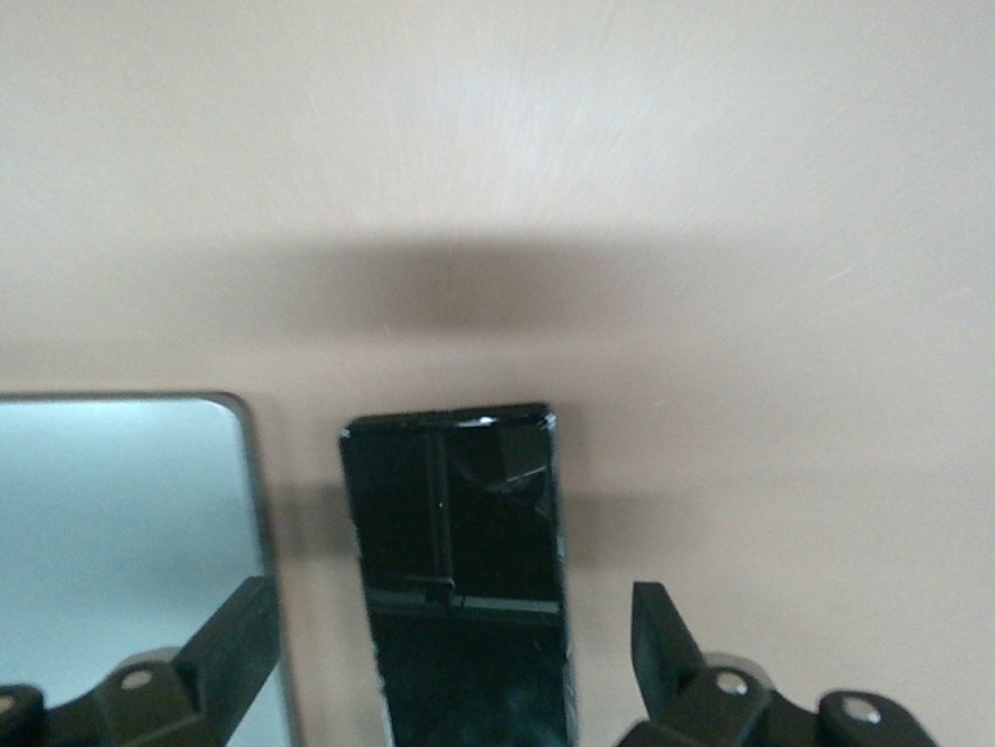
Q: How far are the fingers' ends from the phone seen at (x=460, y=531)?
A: Estimated at 30 millimeters.
